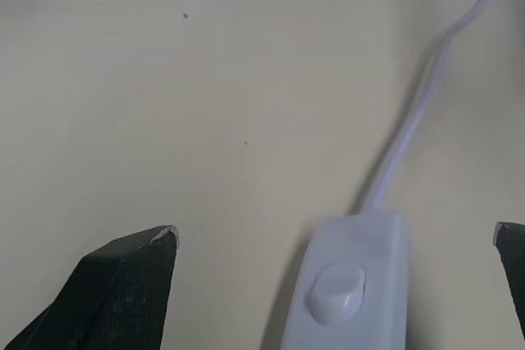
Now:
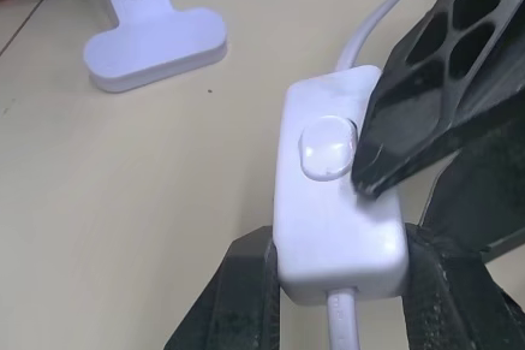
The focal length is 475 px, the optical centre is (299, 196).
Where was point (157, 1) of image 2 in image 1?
out of view
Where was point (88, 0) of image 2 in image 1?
out of view
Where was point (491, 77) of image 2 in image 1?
moved
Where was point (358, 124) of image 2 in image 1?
moved
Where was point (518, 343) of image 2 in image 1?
on the gripper
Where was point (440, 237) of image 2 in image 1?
on the gripper
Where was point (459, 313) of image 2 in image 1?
on the gripper
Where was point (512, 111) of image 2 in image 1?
on the gripper
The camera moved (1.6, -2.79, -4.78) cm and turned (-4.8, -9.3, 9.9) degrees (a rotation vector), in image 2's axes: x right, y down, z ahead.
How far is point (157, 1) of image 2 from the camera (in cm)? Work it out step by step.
In image 1: out of view, so can't triangulate
Depth: about 23.2 cm
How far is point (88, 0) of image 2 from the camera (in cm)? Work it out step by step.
In image 1: out of view, so can't triangulate
Depth: about 27.6 cm
